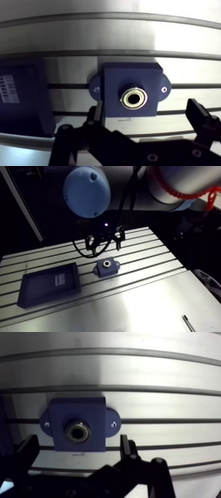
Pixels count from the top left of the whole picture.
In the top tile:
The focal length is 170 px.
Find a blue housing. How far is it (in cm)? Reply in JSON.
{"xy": [112, 82], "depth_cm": 21.6}
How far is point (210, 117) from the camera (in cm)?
12.6
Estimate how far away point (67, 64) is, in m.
0.227
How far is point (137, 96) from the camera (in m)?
0.224
